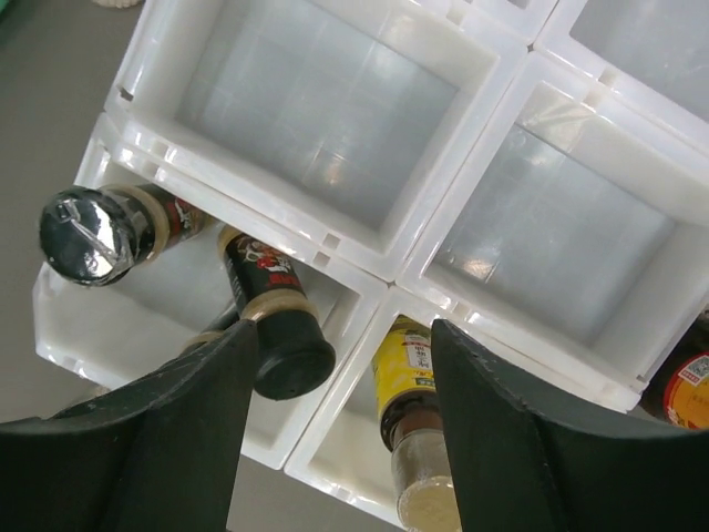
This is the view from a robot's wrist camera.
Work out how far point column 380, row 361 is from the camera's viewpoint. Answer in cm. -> Close to 23.7 cm.
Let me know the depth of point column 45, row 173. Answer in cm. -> About 27.6 cm.
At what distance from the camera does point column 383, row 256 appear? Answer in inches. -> I'd say 8.1 in.
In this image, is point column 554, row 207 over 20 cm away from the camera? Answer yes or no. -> Yes
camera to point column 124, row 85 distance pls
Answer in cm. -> Depth: 22.6 cm.
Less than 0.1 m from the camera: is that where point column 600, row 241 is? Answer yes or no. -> No
